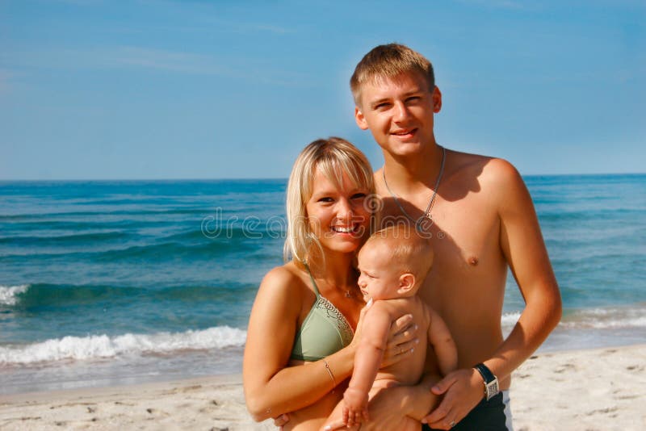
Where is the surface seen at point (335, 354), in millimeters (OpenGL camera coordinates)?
(52, -574, -2754)

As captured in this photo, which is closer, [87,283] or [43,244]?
[87,283]

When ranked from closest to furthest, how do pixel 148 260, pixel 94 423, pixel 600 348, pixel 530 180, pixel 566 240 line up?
1. pixel 94 423
2. pixel 600 348
3. pixel 148 260
4. pixel 566 240
5. pixel 530 180

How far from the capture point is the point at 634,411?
252 inches

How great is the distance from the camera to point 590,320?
37.8ft

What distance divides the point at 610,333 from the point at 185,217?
19146mm

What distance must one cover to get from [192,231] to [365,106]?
20067 mm

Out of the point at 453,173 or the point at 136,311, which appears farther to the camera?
the point at 136,311

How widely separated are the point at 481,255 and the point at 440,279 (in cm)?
23

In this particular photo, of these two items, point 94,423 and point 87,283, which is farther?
point 87,283

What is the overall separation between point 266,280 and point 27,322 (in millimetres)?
11035

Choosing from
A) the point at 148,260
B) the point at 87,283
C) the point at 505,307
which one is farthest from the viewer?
the point at 148,260

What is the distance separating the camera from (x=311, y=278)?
2969 millimetres

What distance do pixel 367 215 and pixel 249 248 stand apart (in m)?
17.3

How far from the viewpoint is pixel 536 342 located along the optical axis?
9.99ft

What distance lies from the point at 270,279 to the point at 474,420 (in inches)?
45.2

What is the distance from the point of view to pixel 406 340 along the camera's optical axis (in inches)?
109

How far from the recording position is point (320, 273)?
3027 mm

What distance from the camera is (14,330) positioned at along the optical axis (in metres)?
11.7

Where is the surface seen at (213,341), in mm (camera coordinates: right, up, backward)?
(-1699, -1950, -10375)

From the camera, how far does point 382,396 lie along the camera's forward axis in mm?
2738

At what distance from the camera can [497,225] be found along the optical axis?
10.3ft

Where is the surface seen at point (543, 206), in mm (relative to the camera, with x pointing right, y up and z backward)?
(10958, 461, -33156)
